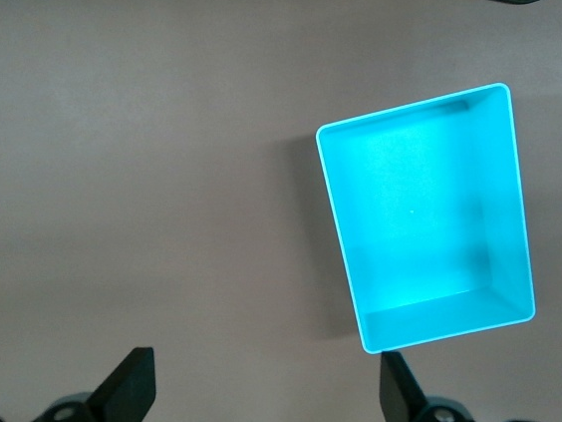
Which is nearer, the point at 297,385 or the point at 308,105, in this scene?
the point at 308,105

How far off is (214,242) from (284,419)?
1.113 feet

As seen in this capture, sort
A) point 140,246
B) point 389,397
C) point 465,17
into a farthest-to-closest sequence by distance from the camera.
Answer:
point 140,246 > point 465,17 > point 389,397

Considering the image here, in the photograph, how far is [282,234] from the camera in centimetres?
60.5

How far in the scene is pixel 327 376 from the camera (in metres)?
0.648

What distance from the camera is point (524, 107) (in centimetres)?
54.8

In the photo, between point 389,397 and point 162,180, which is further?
point 162,180

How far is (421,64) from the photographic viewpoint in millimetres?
546

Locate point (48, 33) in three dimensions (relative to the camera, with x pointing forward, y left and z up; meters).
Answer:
(0.568, 0.334, 0.255)

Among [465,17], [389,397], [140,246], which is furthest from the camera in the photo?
[140,246]

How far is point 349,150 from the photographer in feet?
1.879

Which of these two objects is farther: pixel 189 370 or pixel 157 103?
pixel 189 370

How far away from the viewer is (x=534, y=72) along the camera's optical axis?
53.8 centimetres

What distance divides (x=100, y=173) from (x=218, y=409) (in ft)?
1.462

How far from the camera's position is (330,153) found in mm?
575

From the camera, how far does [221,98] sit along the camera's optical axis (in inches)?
22.49

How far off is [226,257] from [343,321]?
21.7cm

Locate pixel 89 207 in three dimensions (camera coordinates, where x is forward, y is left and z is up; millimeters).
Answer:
(614, 301, 6)

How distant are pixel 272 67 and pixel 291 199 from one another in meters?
0.194

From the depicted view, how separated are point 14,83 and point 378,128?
1.776ft

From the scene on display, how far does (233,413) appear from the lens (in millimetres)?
672

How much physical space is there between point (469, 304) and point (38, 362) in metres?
0.724

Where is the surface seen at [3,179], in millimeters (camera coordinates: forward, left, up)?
(614, 432, 50)
